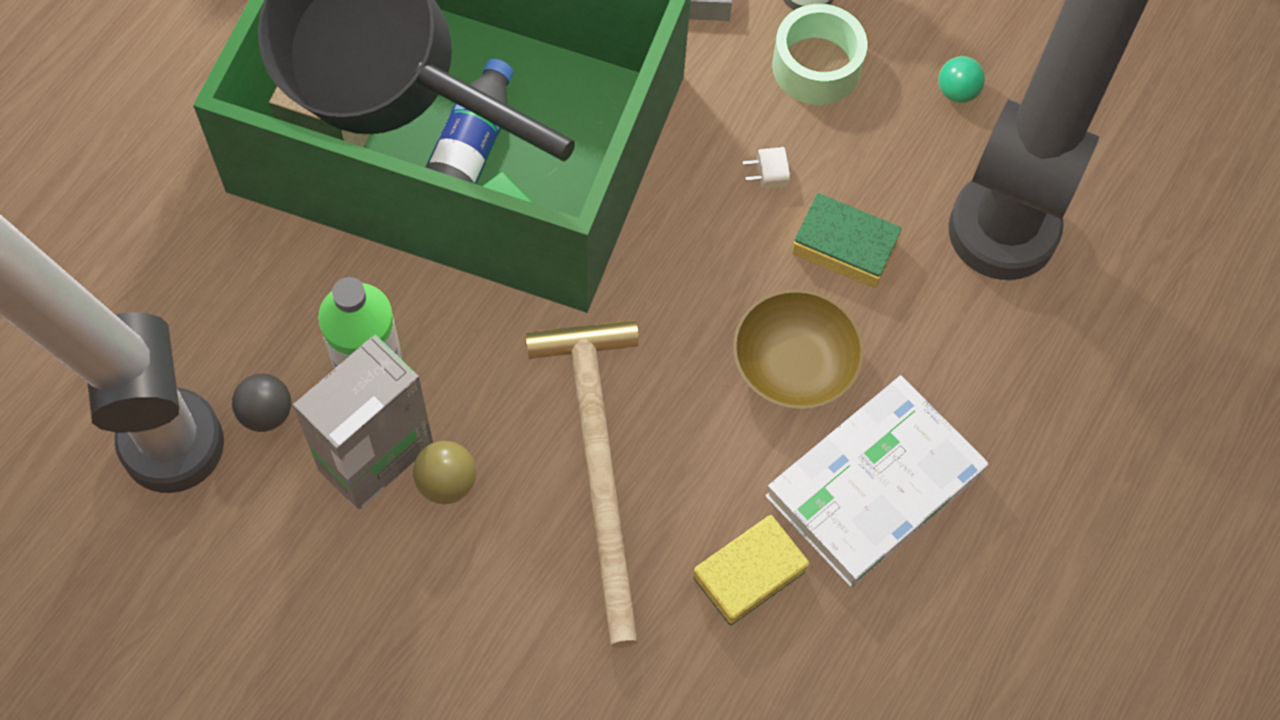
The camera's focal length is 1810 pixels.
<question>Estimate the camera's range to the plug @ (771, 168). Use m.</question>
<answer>1.87 metres</answer>
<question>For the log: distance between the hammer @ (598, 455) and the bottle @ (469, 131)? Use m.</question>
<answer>0.37 metres</answer>
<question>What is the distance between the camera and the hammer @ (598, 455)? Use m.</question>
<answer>1.74 metres</answer>
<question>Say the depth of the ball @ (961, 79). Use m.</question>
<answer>1.90 metres</answer>
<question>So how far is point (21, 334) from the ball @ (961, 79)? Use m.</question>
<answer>1.00 metres</answer>
